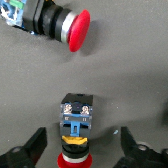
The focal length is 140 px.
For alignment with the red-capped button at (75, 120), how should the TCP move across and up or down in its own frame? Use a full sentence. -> Lining up the fingers on the red-capped button at (75, 120) means moving them 0.006m to the left and 0.033m up.
